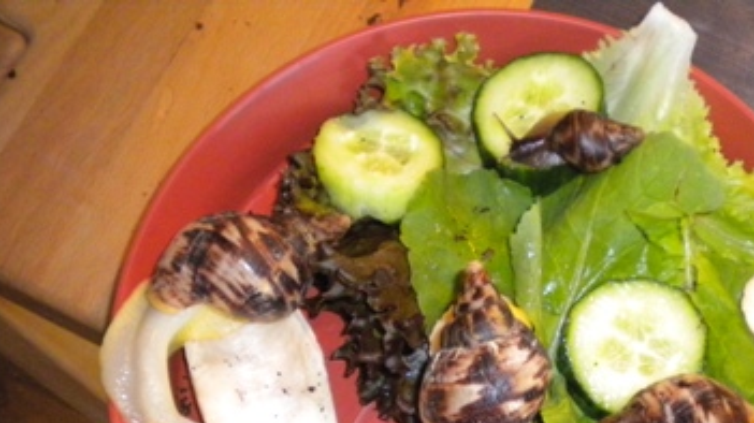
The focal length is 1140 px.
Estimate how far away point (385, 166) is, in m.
0.41
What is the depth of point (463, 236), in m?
0.40
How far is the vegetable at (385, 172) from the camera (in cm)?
41.5
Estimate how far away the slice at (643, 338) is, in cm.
39.2
